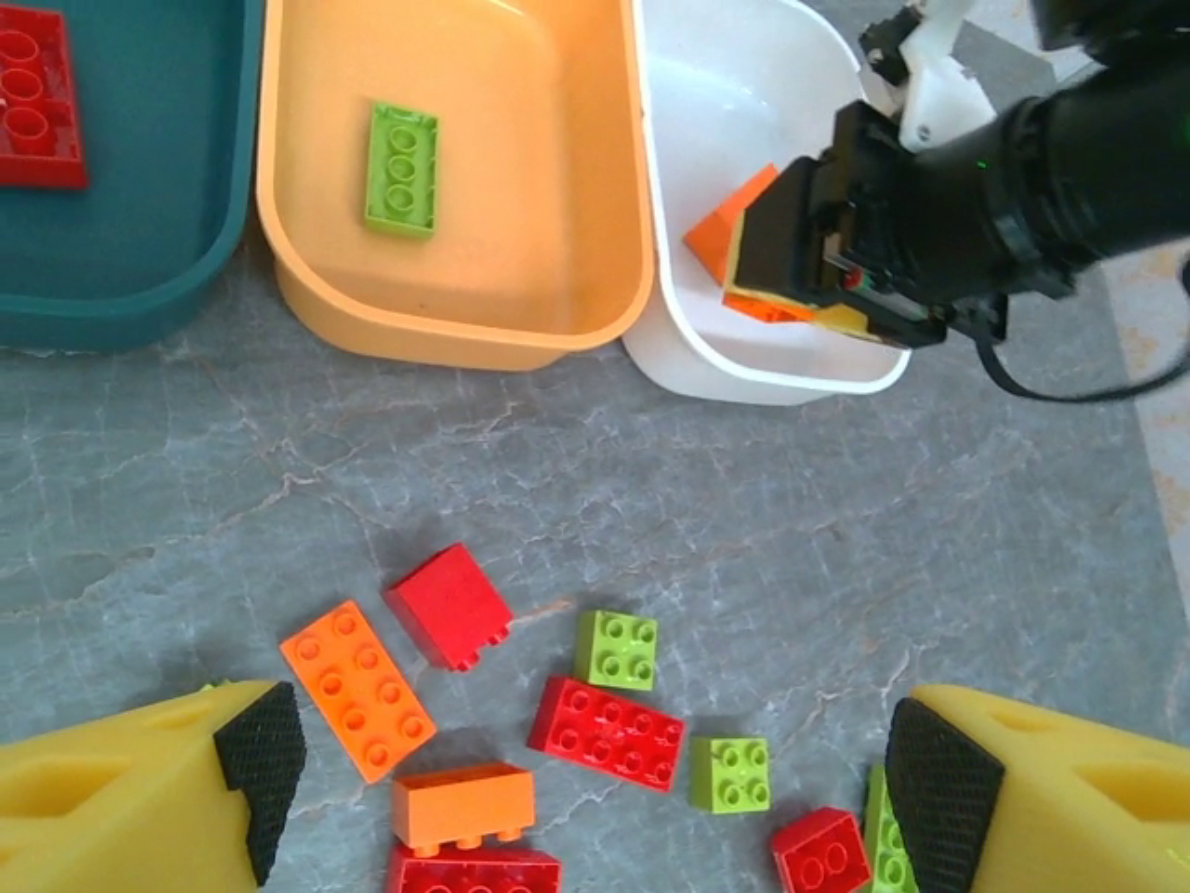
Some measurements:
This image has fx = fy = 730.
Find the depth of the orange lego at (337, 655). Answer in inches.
11.1 inches
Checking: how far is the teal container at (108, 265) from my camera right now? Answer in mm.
285 millimetres
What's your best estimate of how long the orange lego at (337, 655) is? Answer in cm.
6.3 centimetres
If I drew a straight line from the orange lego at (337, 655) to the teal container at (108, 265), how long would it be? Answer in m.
0.178 metres
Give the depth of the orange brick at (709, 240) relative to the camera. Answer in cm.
41.5 centimetres
